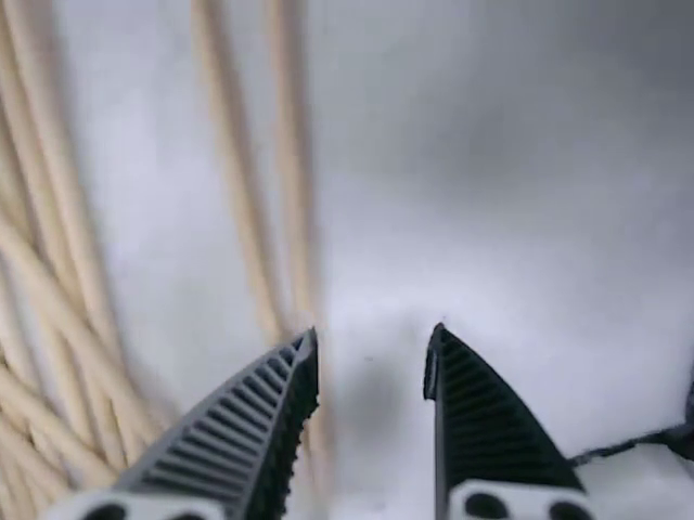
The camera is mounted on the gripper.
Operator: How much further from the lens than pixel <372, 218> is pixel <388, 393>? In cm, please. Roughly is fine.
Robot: 2cm.
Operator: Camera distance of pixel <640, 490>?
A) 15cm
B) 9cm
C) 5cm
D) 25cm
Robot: A
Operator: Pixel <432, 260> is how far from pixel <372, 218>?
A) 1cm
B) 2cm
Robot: B
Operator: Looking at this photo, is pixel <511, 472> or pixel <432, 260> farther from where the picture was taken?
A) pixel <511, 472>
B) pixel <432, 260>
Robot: B
